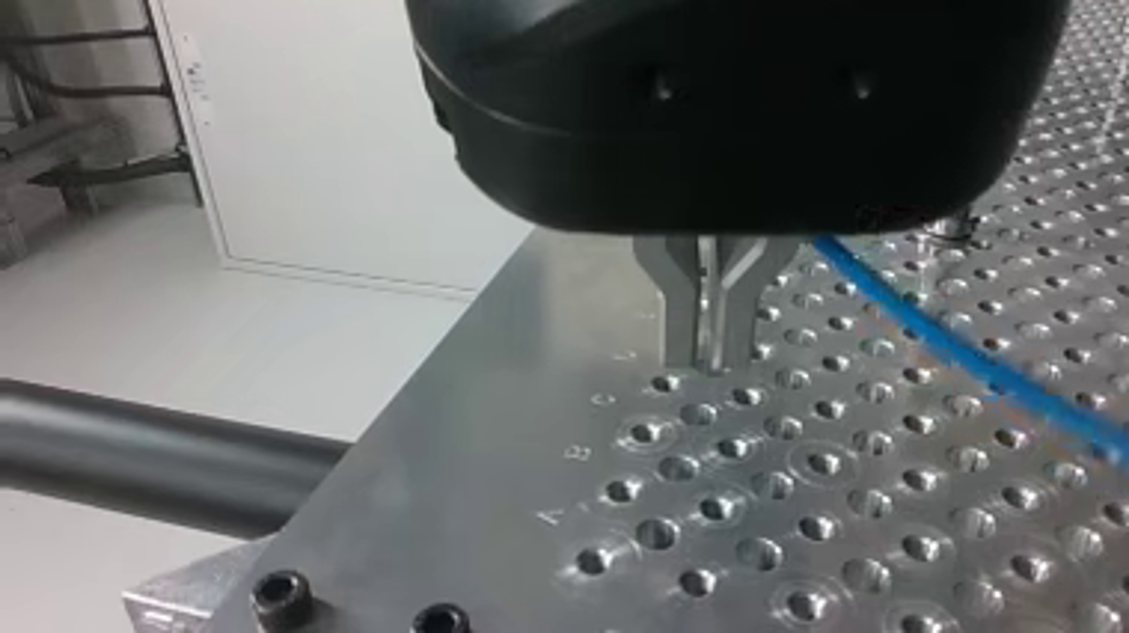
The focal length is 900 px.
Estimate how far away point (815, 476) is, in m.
0.20
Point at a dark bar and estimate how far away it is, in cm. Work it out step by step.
Location: (191, 471)
Opposite edges: (154, 518), (174, 410)
Size in the image = sqrt((174 - 154)^2 + (518 - 410)^2) = 110 px
Physical size: about 3.0 cm
Distance = focal length * physical size / size in the image = 900 * 3.0 / 110 = 24.5 cm
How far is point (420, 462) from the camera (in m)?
0.20
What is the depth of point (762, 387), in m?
0.22
